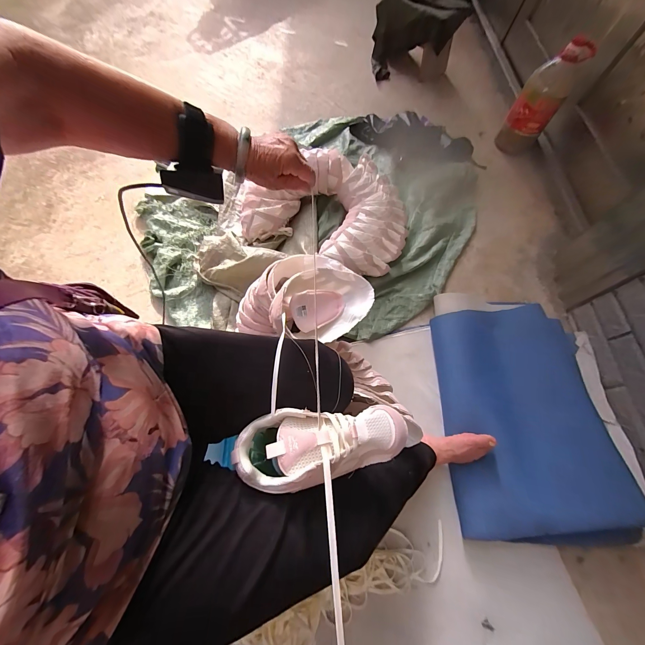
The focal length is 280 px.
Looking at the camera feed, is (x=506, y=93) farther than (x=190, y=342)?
Yes

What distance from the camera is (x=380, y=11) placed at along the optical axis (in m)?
1.324

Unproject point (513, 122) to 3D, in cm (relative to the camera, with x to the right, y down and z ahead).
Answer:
(74.5, -78.1, 110.4)

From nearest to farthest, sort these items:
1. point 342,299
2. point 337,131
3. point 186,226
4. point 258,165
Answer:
point 258,165, point 342,299, point 186,226, point 337,131

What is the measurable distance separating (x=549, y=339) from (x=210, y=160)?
3.192 ft

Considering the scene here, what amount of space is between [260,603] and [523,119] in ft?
5.118

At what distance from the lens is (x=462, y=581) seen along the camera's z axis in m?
0.616

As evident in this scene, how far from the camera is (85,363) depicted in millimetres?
222

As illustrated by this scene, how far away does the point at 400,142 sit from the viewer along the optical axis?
117.4 centimetres

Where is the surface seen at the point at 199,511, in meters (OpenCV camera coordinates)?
(-0.134, 0.206, 0.307)

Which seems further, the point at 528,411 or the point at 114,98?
the point at 528,411

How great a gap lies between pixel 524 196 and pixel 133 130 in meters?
1.337

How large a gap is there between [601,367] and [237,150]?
1.041m

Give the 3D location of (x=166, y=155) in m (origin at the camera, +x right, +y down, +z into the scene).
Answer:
(-0.183, -0.195, 0.331)

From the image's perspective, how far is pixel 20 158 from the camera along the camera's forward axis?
39.85 inches

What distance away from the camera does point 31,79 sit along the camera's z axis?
0.225 meters

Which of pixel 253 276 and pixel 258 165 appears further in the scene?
pixel 253 276

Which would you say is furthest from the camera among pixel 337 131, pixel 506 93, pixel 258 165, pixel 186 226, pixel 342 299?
pixel 506 93

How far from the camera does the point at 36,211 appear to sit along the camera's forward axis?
972 millimetres

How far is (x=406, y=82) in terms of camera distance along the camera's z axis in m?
1.399

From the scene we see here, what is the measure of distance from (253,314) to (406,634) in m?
0.745

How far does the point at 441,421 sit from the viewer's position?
2.383 feet

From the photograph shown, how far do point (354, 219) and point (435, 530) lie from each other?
2.747ft
